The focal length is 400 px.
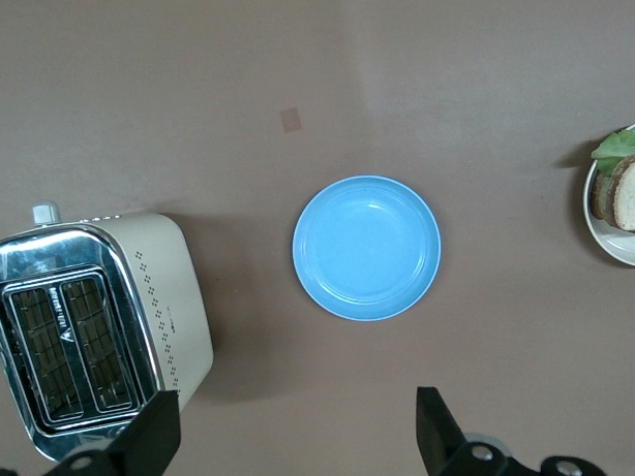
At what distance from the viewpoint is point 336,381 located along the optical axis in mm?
588

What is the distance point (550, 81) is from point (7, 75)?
0.729 meters

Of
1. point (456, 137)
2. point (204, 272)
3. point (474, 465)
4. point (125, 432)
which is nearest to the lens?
point (474, 465)

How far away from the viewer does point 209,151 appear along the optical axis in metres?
0.553

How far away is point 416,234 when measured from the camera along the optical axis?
54.5 cm

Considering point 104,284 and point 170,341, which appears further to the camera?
point 170,341

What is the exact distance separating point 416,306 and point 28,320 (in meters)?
0.462

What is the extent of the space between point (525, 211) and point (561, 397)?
285mm

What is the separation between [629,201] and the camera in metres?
0.494

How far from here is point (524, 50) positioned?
0.523m

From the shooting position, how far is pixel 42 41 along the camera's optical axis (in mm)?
545

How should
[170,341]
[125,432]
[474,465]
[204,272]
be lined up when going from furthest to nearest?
[204,272] > [170,341] > [125,432] > [474,465]

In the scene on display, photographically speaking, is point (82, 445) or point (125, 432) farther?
point (82, 445)

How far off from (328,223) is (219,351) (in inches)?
9.79

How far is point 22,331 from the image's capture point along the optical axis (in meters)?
0.400

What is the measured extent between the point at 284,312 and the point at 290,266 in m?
0.067

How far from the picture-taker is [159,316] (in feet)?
1.423

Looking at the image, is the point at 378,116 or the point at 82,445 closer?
the point at 82,445

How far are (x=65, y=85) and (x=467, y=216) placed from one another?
57.8 centimetres

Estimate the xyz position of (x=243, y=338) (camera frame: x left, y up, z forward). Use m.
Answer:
(0.108, -0.147, 0.585)

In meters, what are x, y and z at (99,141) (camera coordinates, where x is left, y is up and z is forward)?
(0.300, 0.133, 0.558)

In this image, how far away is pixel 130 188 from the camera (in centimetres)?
56.4

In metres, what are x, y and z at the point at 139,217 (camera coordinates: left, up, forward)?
(0.219, 0.025, 0.496)
